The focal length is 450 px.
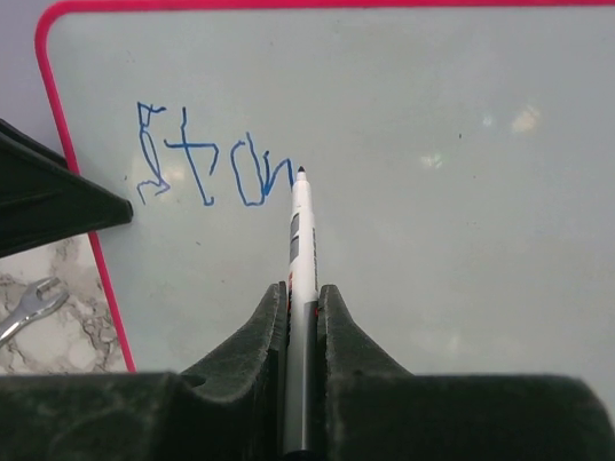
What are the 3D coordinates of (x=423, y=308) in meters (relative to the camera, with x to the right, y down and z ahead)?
(0.066, 0.044, 0.251)

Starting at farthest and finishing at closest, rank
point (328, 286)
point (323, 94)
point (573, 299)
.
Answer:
point (573, 299) > point (323, 94) > point (328, 286)

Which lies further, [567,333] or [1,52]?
[1,52]

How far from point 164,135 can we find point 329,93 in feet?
0.289

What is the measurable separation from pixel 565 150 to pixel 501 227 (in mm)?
46

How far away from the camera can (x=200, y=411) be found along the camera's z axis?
0.044m

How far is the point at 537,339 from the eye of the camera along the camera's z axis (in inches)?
9.69

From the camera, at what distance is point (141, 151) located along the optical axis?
23.9cm

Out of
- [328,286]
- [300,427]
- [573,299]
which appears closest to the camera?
[300,427]

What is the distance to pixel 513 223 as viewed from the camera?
0.220 metres

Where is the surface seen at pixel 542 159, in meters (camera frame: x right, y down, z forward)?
(0.109, -0.033, 0.204)

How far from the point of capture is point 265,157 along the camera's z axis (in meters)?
0.229

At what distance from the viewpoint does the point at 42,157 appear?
0.735 ft

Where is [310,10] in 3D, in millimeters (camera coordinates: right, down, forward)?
(2, -95, 195)

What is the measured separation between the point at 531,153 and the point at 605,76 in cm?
4.2

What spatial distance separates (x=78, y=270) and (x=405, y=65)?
42.5 cm

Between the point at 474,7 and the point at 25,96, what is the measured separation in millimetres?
611

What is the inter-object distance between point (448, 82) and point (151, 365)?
255 mm

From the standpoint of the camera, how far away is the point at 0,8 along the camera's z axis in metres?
0.549

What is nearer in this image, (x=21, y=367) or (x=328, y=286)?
(x=328, y=286)

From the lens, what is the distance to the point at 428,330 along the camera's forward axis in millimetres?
257

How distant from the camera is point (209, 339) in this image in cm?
28.9

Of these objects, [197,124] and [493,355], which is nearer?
[197,124]
